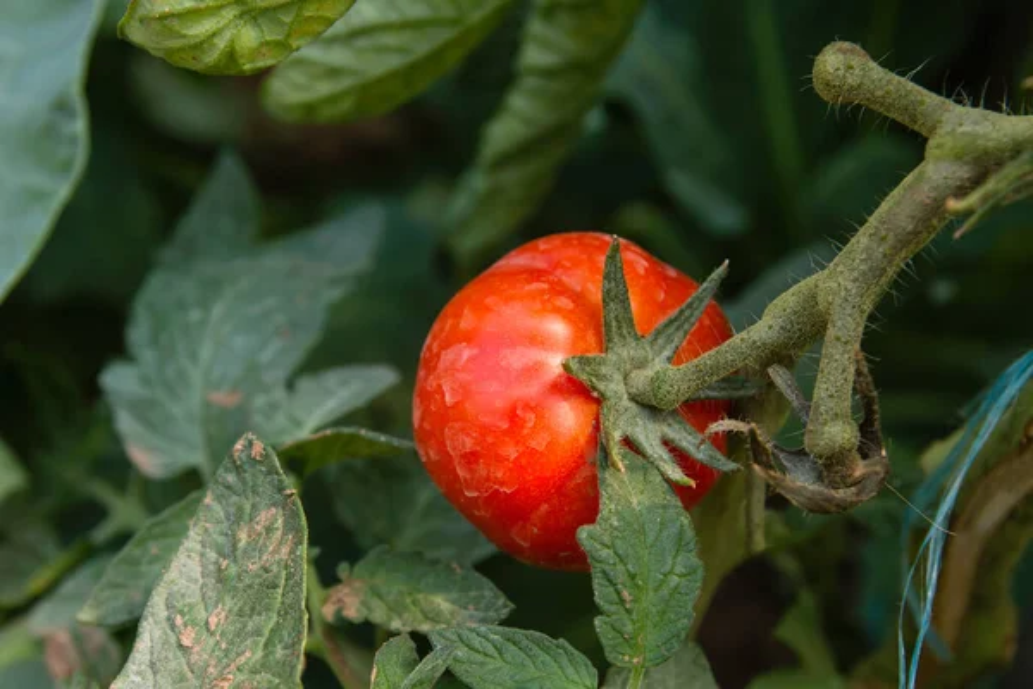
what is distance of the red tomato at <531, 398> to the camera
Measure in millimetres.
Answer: 313mm or so.
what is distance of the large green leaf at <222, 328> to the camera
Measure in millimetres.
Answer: 423mm or so.
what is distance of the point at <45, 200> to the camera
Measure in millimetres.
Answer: 432mm or so.
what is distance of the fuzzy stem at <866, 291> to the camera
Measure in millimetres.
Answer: 289mm or so.
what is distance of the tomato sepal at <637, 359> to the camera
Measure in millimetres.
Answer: 315mm or so.
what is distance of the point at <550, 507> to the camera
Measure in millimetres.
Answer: 314mm or so.
